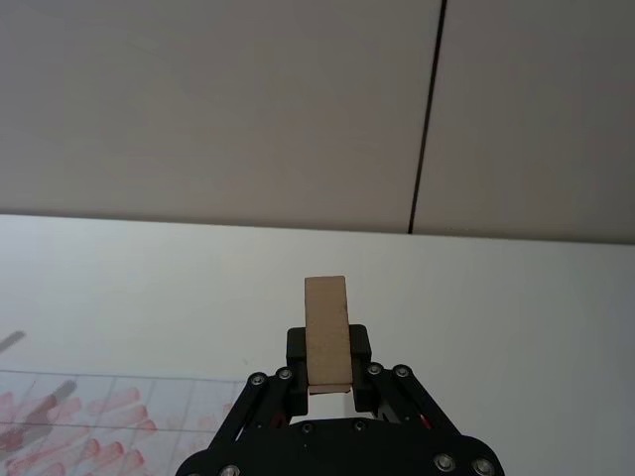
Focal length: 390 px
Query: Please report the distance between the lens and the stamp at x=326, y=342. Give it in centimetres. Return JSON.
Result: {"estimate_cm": 16}
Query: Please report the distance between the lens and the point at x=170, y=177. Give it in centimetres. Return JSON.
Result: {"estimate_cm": 42}
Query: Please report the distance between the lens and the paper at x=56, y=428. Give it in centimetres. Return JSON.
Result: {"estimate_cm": 29}
